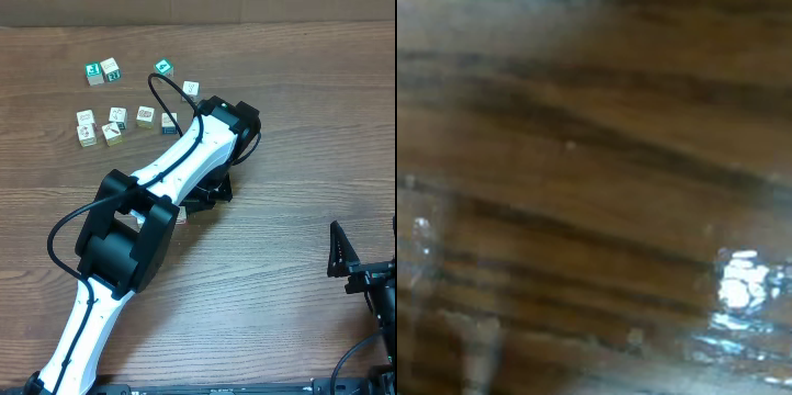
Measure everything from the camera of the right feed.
[request] is the spot at pixel <465, 367> nearer to camera compared to the table at <714, 78>
(yes/no)
[reply] no
[request] The spot at pixel <564, 303> — depth? No need to be exact.
[reply] Close to 8 cm.
[request] So how far is the spot at pixel <604, 330> from the table at <714, 78>? No need to be exact.
[reply] roughly 3 cm
[request] I'd like to know the distance between the spot at pixel <416, 248> and the spot at pixel <465, 367>. No need to be exact.
[reply] Around 2 cm, point to point.
[request] Find the distance between the spot at pixel <620, 340> and the camera. No need to be exact.
[reply] Maybe 8 cm.
[request] Give me the depth of the spot at pixel <761, 210>. No need to be exact.
[reply] It's roughly 7 cm from the lens.
[request] How far away does the spot at pixel <416, 248> sit from the point where this was shot? No need to be exact.
[reply] It's 8 cm away.
